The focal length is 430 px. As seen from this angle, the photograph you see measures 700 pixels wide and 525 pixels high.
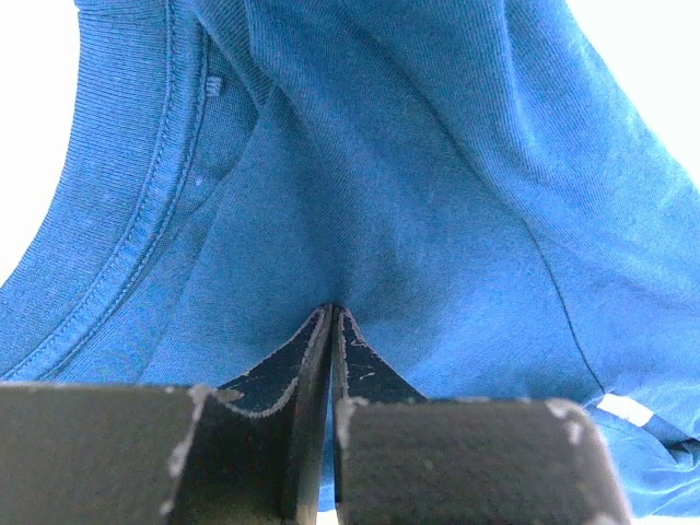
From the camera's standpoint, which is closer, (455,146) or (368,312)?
(455,146)

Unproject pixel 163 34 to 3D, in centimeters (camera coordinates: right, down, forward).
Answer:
(-4.1, -5.2, 9.5)

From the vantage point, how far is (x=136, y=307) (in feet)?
0.43

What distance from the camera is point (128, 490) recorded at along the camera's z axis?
0.03 m

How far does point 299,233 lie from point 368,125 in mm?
37

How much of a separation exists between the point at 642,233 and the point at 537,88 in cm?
8.5

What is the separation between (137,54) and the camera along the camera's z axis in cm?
9.6

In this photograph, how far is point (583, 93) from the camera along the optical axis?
0.12 metres

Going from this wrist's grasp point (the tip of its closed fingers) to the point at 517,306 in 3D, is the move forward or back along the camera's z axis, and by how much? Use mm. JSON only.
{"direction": "forward", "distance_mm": 21}

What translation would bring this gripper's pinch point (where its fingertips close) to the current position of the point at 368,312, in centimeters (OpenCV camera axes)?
(1.3, -0.1, 0.1)

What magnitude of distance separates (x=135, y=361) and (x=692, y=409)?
0.33 metres

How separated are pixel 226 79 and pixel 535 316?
0.15m

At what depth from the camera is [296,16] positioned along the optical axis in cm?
10.1

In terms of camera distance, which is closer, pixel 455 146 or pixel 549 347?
pixel 455 146

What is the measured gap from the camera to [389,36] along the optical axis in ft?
0.35

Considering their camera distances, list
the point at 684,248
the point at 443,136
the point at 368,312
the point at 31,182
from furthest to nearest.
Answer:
the point at 684,248
the point at 368,312
the point at 443,136
the point at 31,182

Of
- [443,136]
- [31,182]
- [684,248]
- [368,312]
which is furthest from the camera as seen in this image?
[684,248]

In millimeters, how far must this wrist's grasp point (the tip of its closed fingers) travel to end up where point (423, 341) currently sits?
39

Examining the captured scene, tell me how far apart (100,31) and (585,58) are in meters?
0.12

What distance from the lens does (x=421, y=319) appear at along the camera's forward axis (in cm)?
15.6

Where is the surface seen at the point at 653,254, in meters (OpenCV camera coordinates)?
(0.123, -0.004, 0.171)

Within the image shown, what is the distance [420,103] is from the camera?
0.395 ft

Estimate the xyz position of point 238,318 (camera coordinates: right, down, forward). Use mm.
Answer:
(-35, 17, 139)

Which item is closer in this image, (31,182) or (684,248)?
(31,182)

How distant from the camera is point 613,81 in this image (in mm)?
125

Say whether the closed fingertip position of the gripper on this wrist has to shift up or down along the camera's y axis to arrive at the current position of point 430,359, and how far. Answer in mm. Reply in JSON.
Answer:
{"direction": "down", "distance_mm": 20}

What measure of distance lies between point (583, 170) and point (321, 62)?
88mm
